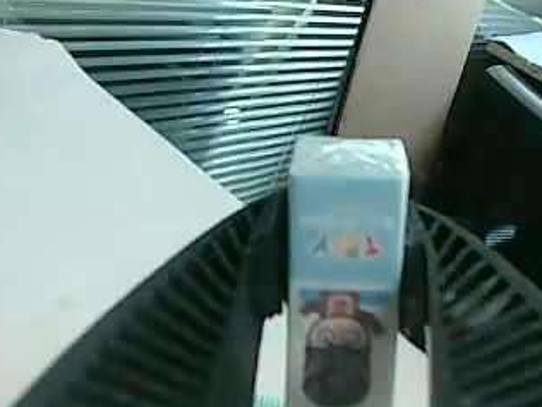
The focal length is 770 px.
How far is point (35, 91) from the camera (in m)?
0.713
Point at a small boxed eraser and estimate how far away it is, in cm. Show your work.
Pixel: (350, 182)
Opposite edges: (289, 320), (397, 322)
Apparent size = sqrt((397 - 289)**2 + (322 - 320)**2) = 108 px
Real size ~ 1.7 cm
Depth = focal length * real size / apparent size = 770 * 1.7 / 108 = 12.1 cm
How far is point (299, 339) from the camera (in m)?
0.125
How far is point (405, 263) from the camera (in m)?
0.123
